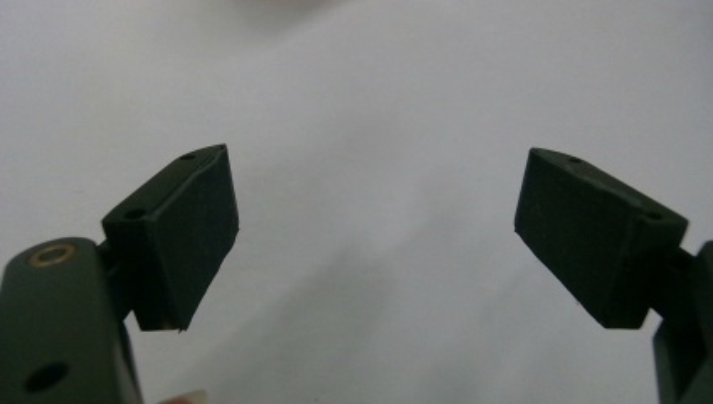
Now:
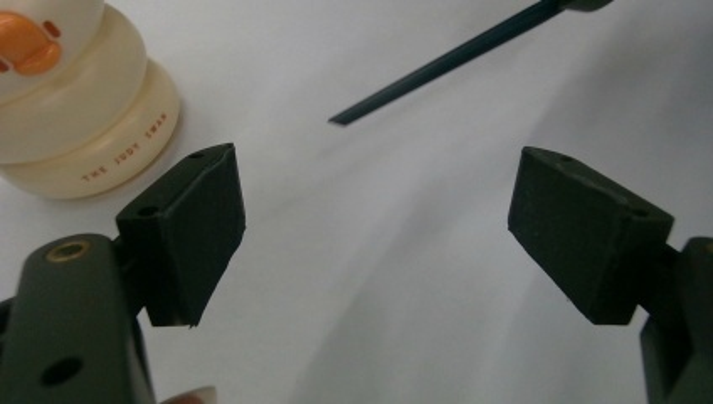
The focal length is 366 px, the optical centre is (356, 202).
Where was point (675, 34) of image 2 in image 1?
out of view
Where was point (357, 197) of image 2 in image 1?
[511, 42]
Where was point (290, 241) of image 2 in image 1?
[450, 57]
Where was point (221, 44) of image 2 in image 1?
out of view
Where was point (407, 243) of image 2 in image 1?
[553, 80]
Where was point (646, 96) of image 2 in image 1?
out of view
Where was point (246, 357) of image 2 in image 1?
[410, 118]
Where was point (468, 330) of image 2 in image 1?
[601, 142]
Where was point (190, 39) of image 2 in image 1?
out of view
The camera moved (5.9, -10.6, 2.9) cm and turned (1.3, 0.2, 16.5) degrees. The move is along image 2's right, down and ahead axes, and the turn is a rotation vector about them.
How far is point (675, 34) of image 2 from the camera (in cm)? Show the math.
Match in image 1: out of view, so can't triangulate
Depth: about 20.7 cm
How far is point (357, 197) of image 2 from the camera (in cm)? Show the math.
Match in image 1: (511, 42)
Lens distortion: small
With the camera's turn undone = (511, 42) rotated by (-1.3, -0.2, -16.5) degrees = (458, 15)
Disparity in y = 15 - 197 = -182 px
Pixels from centre = 15 - 202 = -187 px
Depth = (focal length * move down - pixels from centre * move ahead) / disparity = (366 * (-10.6) - (-187) * 2.9) / (-182) = (-3879.6 - (-542.3)) / (-182) = -3337.3 / (-182) = 18.3 cm
